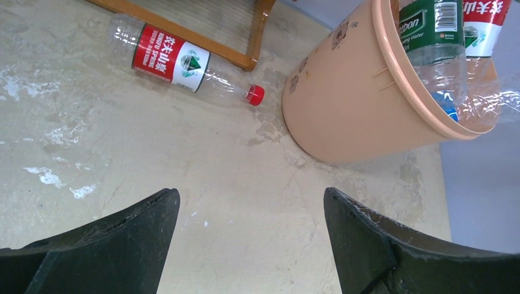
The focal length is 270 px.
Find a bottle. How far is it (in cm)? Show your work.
Position in the image: (148, 50)
Edges: (107, 31), (262, 99)
Apparent size = sqrt((262 - 107)^2 + (99 - 31)^2) = 169 px
Physical size: about 22.4 cm
Depth = focal length * physical size / apparent size = 270 * 22.4 / 169 = 35.8 cm
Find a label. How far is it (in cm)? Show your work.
Position in the image: (168, 57)
Edges: (163, 79), (178, 38)
Apparent size = sqrt((178 - 163)^2 + (79 - 38)^2) = 44 px
Physical size: about 5.8 cm
Depth = focal length * physical size / apparent size = 270 * 5.8 / 44 = 35.6 cm
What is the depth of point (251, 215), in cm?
40.8
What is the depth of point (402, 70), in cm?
27.3
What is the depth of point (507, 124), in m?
0.64
